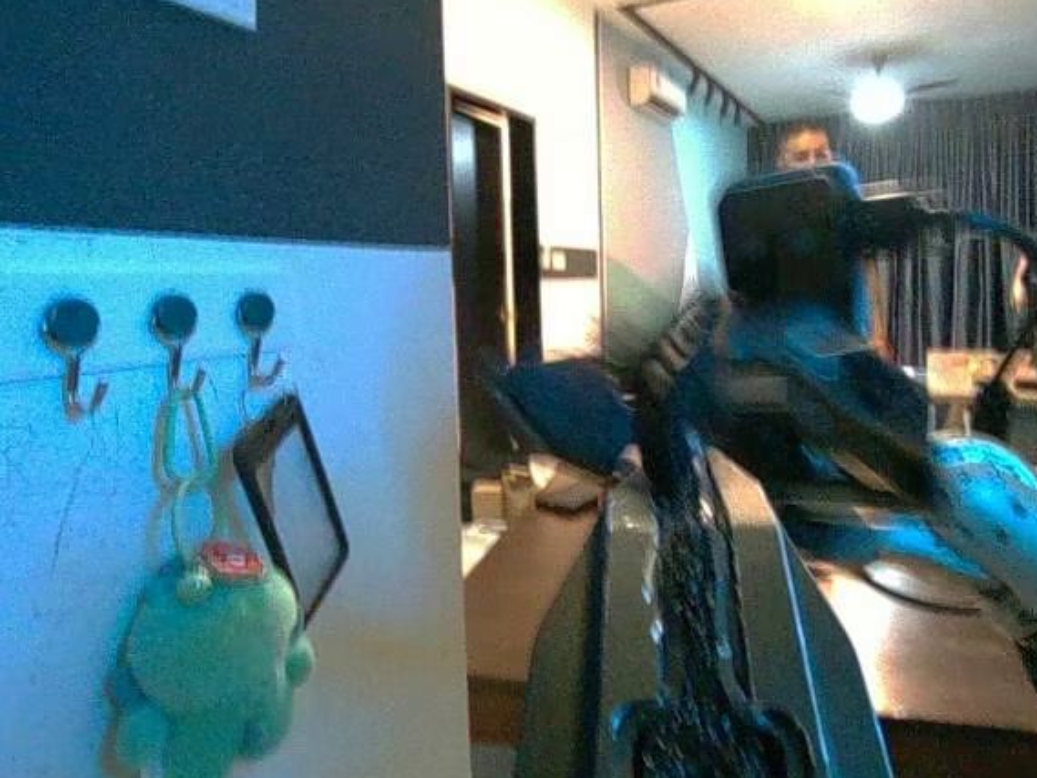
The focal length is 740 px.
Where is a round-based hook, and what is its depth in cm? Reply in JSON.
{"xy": [70, 328], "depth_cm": 26.8}
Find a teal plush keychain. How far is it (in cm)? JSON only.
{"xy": [215, 655], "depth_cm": 28.5}
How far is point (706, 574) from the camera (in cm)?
8.1
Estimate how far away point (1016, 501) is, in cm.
28.6
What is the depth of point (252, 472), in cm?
32.5
